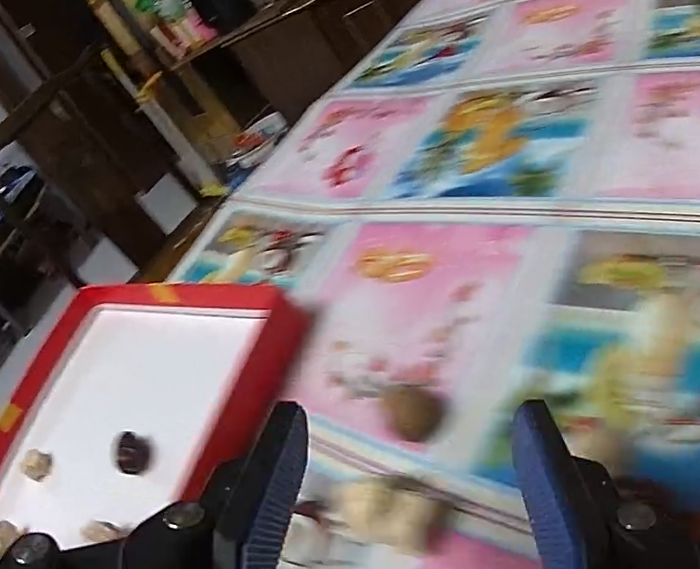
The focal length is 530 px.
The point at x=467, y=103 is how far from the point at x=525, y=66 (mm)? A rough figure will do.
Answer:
58
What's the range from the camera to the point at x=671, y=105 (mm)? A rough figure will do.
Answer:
256
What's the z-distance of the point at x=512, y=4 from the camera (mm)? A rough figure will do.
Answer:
450
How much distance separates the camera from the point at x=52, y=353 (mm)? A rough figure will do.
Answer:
407
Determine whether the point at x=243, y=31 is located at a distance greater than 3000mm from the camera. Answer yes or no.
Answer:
no
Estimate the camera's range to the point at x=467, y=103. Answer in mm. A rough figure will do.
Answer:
377
